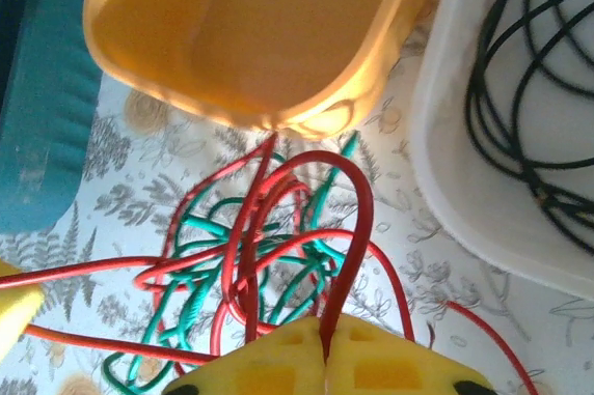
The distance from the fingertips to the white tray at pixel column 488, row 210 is 12.1 cm.
